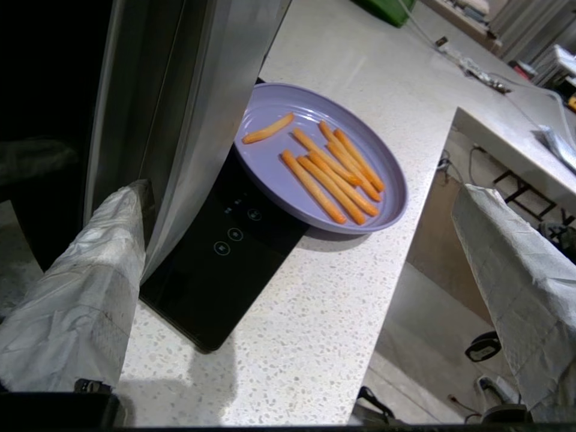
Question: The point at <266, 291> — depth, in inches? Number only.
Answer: 11.0

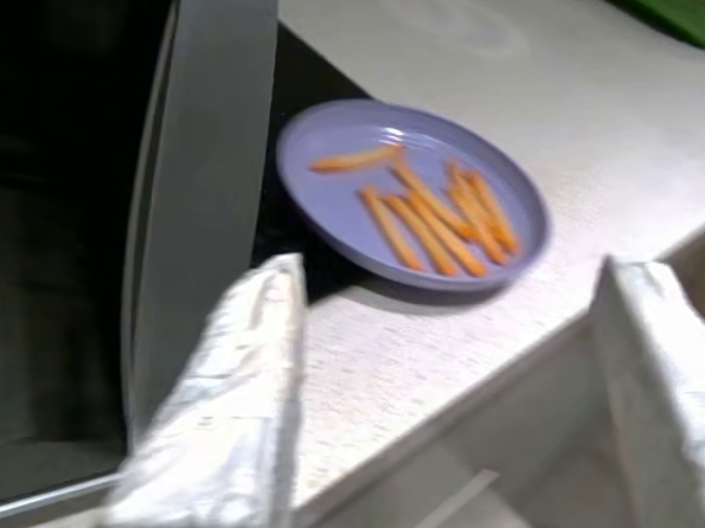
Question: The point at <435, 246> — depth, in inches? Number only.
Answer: 20.1

